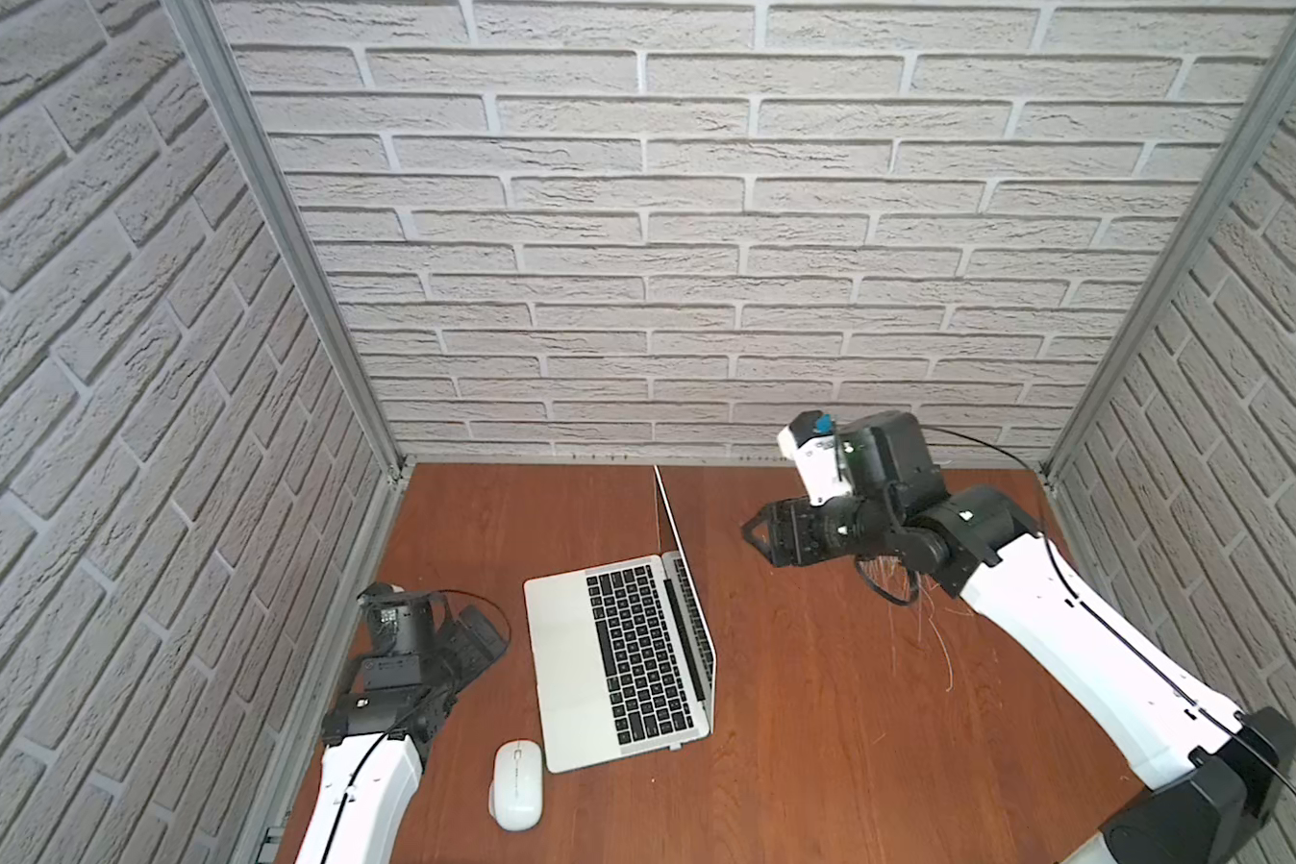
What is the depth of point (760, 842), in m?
0.839
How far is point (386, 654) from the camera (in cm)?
62.3
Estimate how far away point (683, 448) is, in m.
1.250
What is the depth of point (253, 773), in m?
0.893
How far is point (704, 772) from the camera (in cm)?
89.1
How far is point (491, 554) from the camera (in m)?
1.108
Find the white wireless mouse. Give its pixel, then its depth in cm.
(516, 792), 84.2 cm
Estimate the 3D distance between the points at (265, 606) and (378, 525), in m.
0.310
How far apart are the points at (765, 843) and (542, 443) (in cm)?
75.8
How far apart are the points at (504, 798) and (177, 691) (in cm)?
37.1
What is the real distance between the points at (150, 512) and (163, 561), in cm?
5.5
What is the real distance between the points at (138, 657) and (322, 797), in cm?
34.5
